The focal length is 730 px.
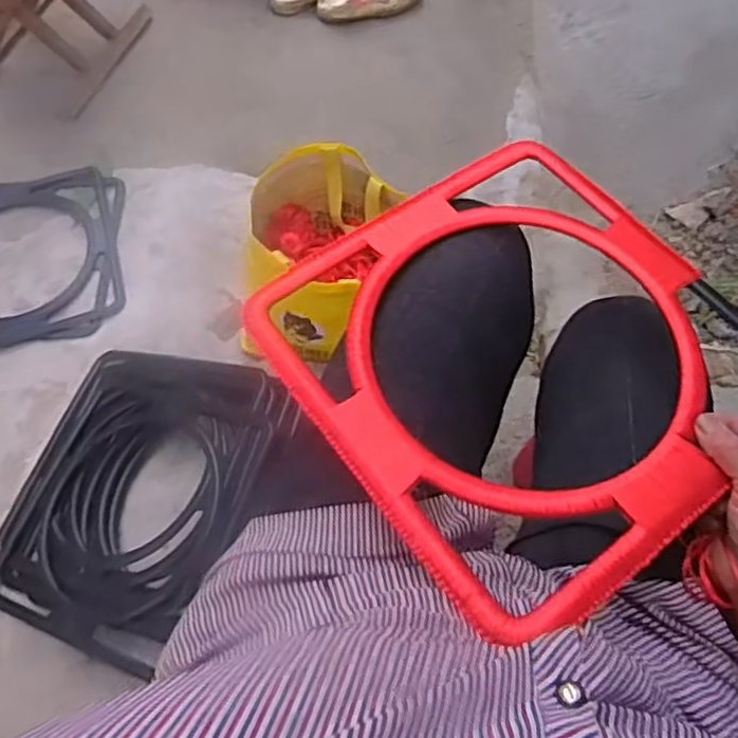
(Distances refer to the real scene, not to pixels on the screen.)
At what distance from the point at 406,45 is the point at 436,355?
1.080 metres

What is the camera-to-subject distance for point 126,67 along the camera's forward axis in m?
1.385

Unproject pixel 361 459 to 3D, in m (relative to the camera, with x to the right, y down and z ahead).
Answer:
(-0.005, 0.061, 0.511)

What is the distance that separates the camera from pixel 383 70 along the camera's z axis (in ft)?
4.612

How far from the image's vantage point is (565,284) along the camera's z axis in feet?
3.877

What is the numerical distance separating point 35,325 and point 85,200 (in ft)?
0.790

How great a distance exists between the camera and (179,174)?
1264 millimetres

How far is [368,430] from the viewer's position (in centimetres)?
52.1

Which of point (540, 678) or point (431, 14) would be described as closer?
point (540, 678)

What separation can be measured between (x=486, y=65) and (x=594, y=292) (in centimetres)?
58.4

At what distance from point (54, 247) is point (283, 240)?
45.6cm

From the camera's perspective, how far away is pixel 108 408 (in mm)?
1082

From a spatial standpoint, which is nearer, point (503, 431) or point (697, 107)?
point (503, 431)

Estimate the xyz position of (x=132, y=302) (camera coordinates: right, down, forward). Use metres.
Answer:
(-0.374, -0.107, 1.155)

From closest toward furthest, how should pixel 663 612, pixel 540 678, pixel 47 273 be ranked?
pixel 540 678, pixel 663 612, pixel 47 273

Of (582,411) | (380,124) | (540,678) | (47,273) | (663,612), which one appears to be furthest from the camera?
(380,124)

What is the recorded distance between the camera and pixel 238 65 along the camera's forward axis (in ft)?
4.473

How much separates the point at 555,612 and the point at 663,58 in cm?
119.9

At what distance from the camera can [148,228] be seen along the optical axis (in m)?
1.208

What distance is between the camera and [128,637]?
3.043ft

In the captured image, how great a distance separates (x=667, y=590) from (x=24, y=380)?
0.960 metres

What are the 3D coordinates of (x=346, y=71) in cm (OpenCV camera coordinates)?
(-4.5, -59.1, 138.9)
